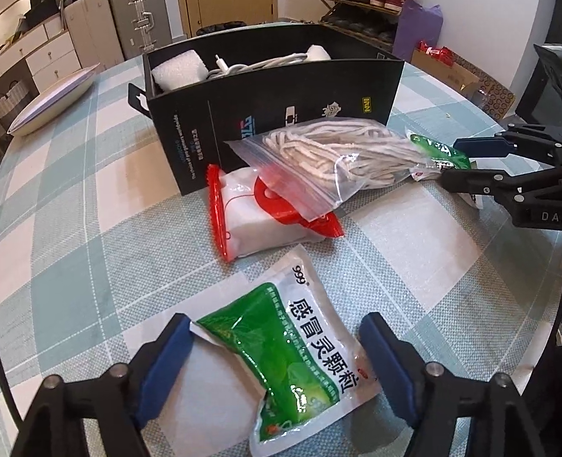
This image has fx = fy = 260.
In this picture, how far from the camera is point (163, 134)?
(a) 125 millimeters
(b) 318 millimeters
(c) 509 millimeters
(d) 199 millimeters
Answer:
a
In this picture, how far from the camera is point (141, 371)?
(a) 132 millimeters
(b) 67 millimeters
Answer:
b
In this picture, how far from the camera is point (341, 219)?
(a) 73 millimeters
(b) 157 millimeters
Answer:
b
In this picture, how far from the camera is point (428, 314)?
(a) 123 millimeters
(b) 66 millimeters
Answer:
a
